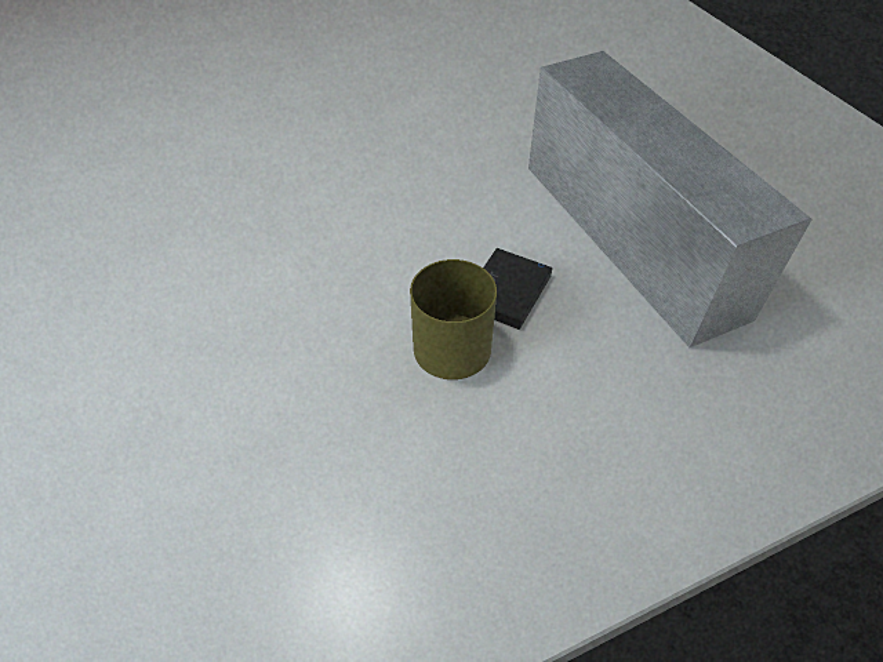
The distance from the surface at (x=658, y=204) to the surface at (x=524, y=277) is 118 mm.
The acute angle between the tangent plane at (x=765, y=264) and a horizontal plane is 90 deg.
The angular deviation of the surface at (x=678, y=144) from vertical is 90 deg.
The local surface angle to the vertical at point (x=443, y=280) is 0 deg.
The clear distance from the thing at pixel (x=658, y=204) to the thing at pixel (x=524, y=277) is 57 mm.
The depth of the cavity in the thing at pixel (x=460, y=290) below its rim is 61 mm.
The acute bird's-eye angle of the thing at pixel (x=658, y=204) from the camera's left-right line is 65 deg.
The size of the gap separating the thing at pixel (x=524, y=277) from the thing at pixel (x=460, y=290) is 10 mm.
